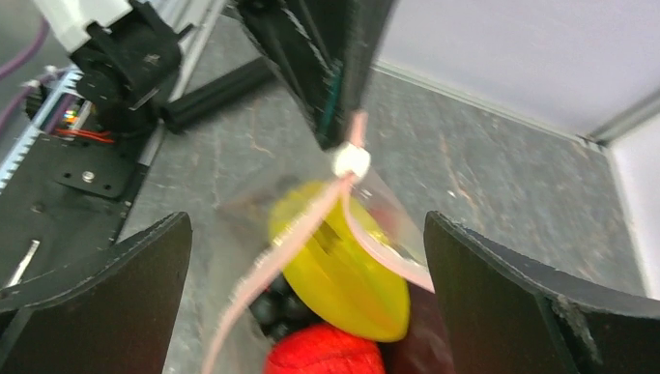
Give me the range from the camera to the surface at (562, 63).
694 mm
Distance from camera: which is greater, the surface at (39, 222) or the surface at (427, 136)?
The surface at (427, 136)
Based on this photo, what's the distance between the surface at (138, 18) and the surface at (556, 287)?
382 mm
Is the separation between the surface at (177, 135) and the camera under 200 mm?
Nope
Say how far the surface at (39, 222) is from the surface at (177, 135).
167 mm
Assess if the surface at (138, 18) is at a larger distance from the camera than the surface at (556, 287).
Yep
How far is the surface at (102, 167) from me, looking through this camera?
425 mm
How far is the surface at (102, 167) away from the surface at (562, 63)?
701 mm
